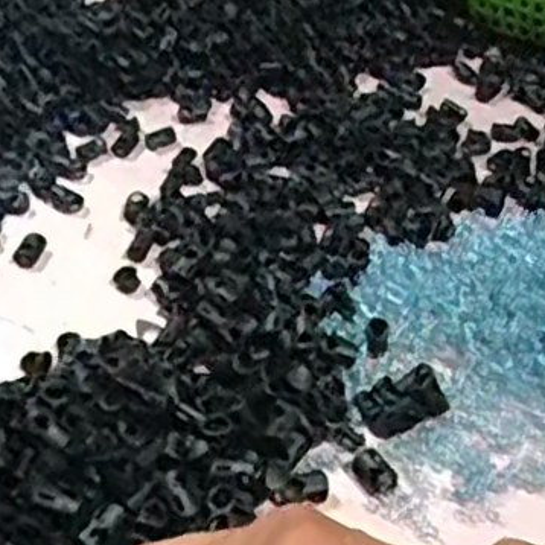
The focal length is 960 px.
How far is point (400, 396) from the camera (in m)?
0.445
